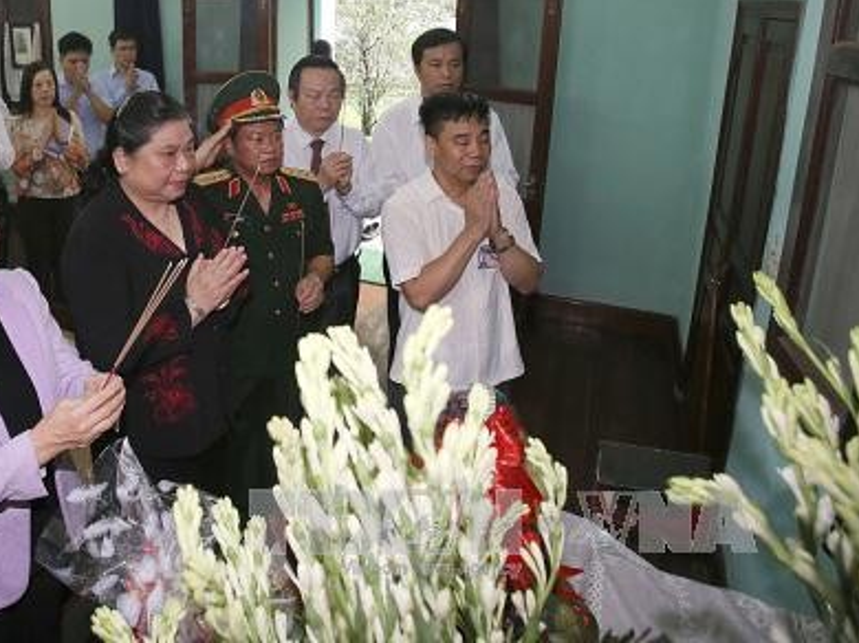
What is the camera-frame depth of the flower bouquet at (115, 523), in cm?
97.5
